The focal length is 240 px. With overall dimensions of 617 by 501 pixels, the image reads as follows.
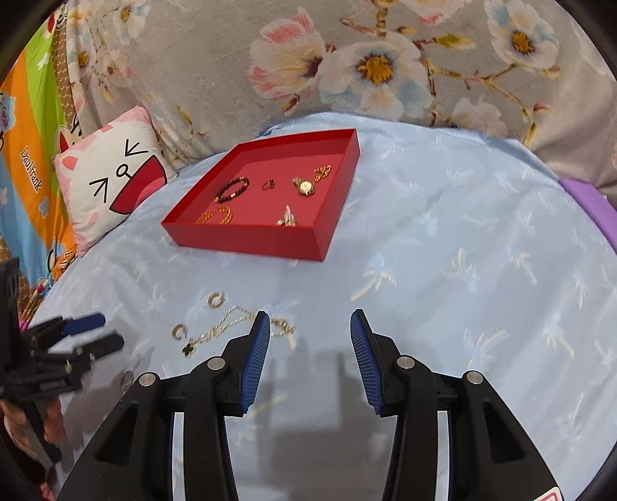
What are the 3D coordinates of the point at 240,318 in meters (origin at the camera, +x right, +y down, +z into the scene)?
(-0.065, 0.055, 0.212)

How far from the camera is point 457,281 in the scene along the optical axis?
0.188 metres

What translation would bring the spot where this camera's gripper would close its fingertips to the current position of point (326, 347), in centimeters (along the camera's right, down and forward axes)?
(1.2, 3.2, 4.7)

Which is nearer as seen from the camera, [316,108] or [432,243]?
[432,243]

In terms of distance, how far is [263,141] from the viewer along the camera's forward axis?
412 millimetres

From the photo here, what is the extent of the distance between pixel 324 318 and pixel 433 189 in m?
0.230

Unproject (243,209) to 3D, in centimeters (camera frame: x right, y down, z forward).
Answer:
(-10.1, -7.5, 34.8)

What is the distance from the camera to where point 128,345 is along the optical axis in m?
0.204

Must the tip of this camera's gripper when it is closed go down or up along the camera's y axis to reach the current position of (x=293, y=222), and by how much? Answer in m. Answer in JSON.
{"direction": "up", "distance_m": 0.078}

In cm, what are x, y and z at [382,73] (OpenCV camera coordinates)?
(13.3, -34.1, 32.6)

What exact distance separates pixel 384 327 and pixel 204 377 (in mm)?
145

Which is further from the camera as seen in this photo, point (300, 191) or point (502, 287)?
point (300, 191)

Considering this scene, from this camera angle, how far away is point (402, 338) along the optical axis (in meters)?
0.167

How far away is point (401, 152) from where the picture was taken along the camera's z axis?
1.118ft

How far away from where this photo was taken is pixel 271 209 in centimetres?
33.0

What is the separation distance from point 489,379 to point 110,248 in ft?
2.156

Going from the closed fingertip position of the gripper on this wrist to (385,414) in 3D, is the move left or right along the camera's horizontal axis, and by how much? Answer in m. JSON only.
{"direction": "right", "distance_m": 0.024}

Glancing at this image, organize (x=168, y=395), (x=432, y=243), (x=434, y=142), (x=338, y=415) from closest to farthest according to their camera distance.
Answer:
(x=168, y=395) → (x=338, y=415) → (x=432, y=243) → (x=434, y=142)

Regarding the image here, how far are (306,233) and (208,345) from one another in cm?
13.9

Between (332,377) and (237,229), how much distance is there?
0.175 meters

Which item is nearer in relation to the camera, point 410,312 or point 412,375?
point 412,375

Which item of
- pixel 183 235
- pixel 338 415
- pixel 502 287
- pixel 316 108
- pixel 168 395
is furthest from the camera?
pixel 316 108

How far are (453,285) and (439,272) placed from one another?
0.065 ft

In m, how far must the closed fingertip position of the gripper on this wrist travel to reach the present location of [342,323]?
0.067

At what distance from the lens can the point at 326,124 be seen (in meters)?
0.427

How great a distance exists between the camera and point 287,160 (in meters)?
0.420

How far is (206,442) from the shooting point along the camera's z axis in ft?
0.142
